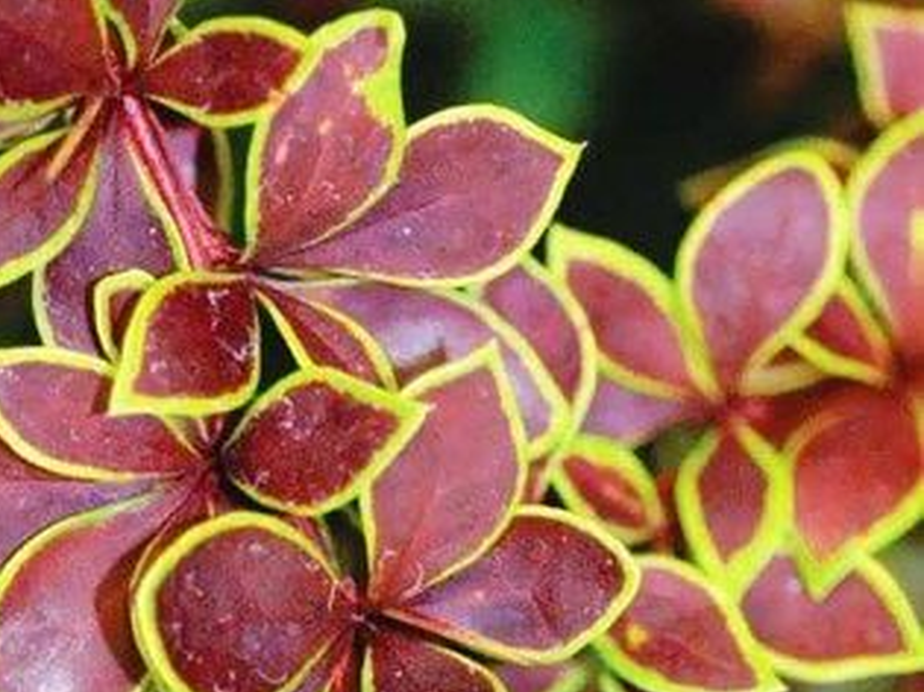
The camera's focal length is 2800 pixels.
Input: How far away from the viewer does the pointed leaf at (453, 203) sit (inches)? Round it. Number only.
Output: 8
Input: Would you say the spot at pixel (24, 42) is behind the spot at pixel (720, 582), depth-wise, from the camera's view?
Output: no
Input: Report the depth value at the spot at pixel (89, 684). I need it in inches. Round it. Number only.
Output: 8
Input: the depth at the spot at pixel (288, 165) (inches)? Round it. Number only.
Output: 8
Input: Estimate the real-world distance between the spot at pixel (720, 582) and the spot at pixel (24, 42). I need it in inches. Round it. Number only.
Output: 3
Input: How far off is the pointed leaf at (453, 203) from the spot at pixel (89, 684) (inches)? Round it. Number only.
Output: 2
